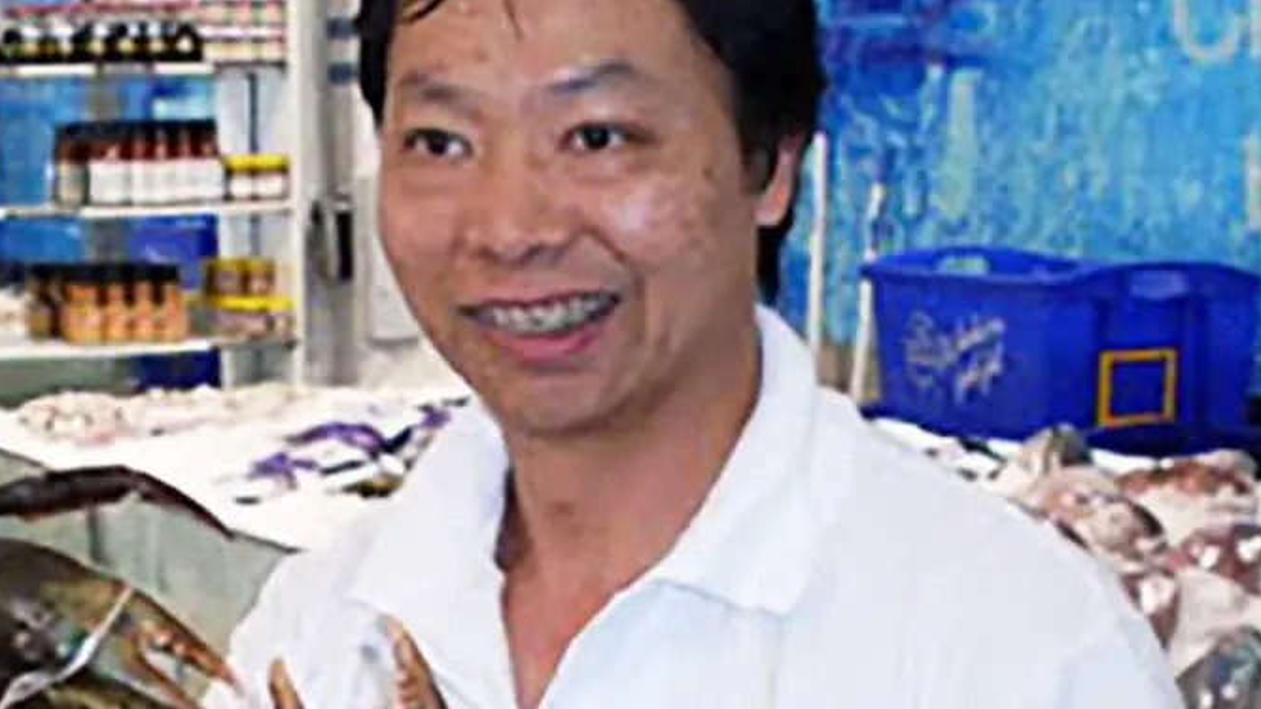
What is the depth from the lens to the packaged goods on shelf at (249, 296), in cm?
818.8
